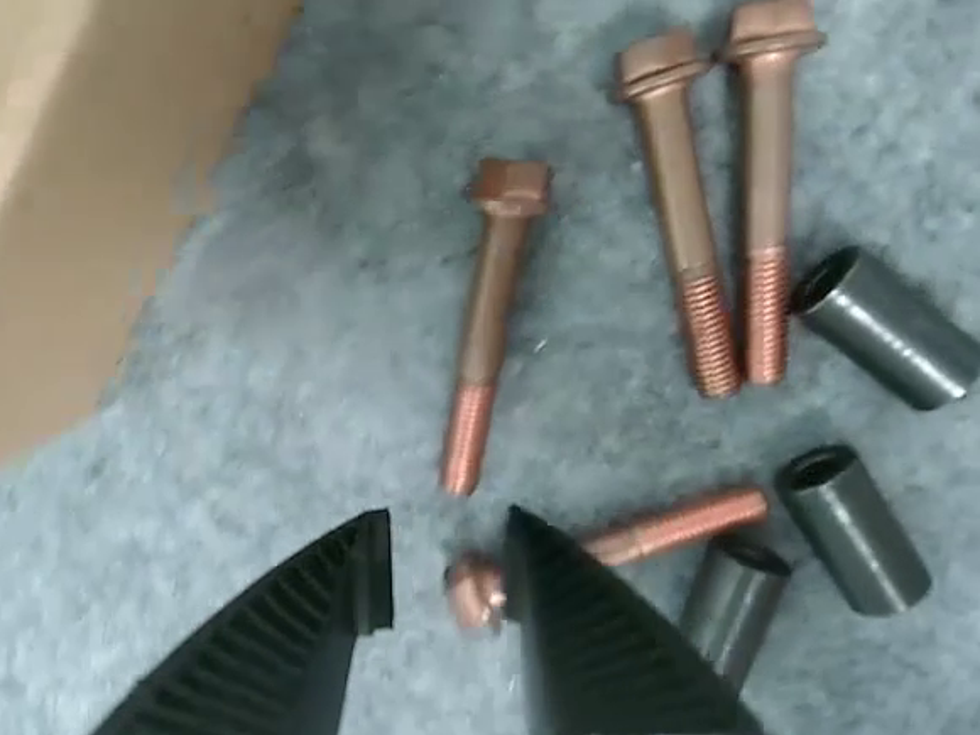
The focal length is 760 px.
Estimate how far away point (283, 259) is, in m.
0.178
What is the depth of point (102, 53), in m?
0.112
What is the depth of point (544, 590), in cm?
10.6
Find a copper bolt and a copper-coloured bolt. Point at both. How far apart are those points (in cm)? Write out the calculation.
Copper bolt: at (512, 188), depth ~ 15.2 cm
Copper-coloured bolt: at (659, 66), depth ~ 14.4 cm
Gap in the image plane ~ 3.4 cm
Depth gap = 15.2 - 14.4 = 0.8 cm
Distance = sqrt(gap in the image plane**2 + depth gap**2) = sqrt(3.4**2 + 0.8**2) = 3.5 cm
